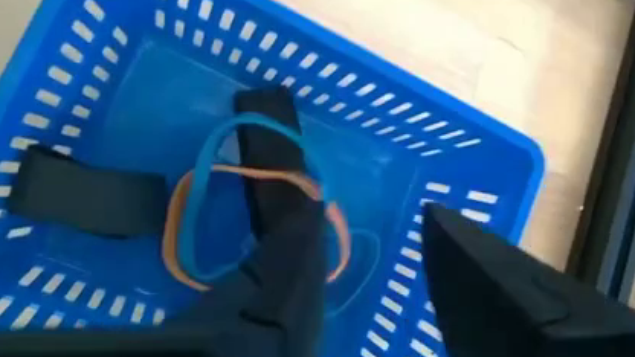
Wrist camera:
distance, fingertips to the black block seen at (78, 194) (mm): 88
